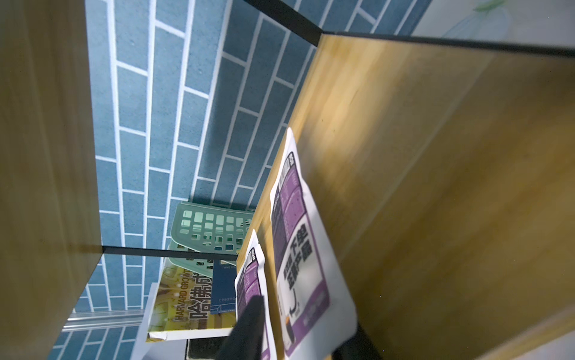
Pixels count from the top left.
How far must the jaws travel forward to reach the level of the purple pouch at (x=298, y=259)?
around 1.0 centimetres
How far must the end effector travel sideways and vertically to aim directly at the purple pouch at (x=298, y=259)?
right by 0.3 centimetres / up by 1.4 centimetres
